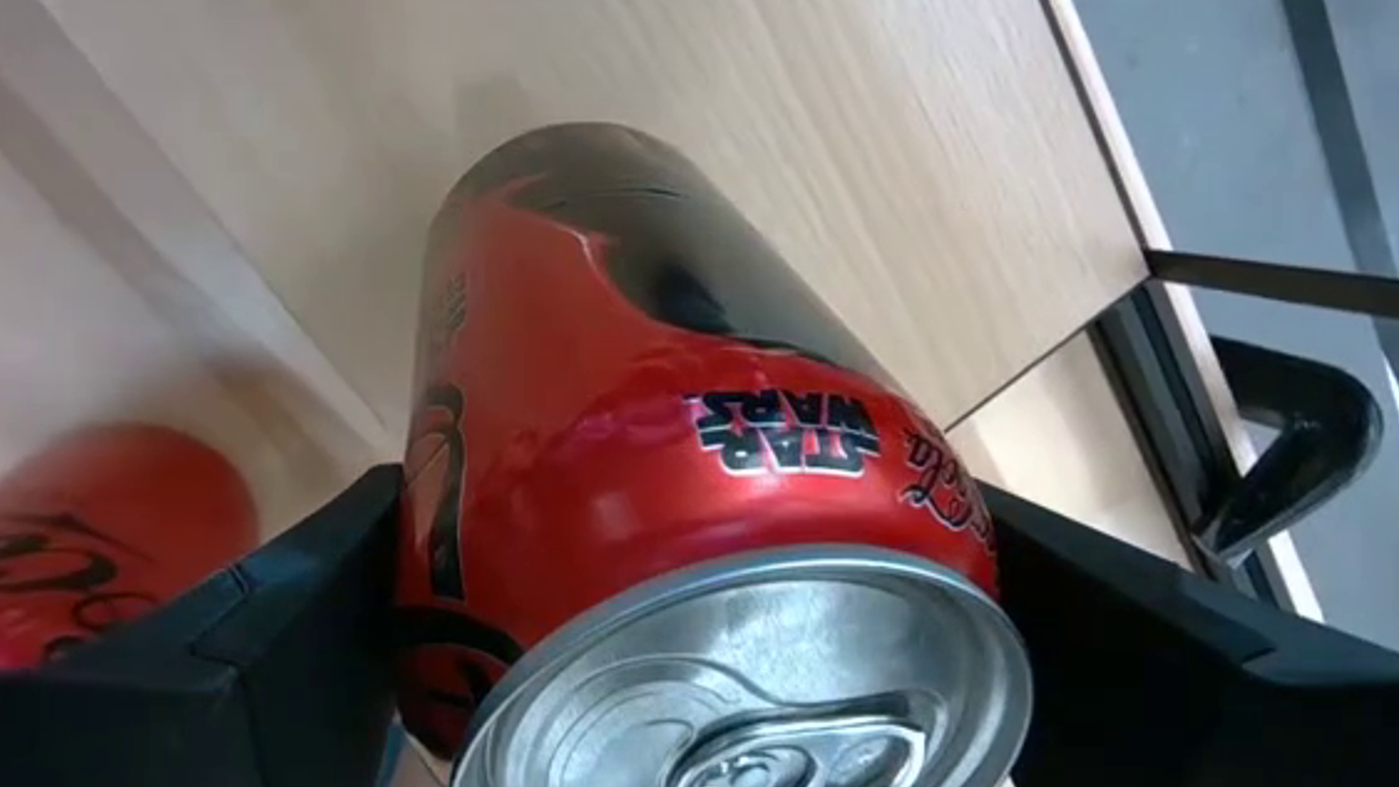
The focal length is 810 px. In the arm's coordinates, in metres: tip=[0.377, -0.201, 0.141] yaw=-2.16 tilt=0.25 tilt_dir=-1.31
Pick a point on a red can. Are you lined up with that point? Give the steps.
Red can: at (694, 512)
Going straight down, the gripper lands at: (699, 510)
Offset right in the picture ≈ -0.011 m
Offset up in the picture ≈ 0.015 m
Picture right, in the arm's axes = (cos(yaw), sin(yaw)) = (cos(-2.16), sin(-2.16)) = (-0.556, -0.831)
Picture up, in the arm's axes = (-sin(yaw), cos(yaw)) = (0.831, -0.556)
Move = offset right × picture right + offset up × picture up = -0.011 × (-0.556, -0.831) + 0.015 × (0.831, -0.556) = (0.019, 0.001) m
Target = tip + move = (0.377, -0.201) + (0.019, 0.001) = (0.396, -0.200) m
Distance to move = √(0.019² + 0.001²) = 0.019 m
Lined up (within 0.02 m)? 0.019 < 0.02, so yes
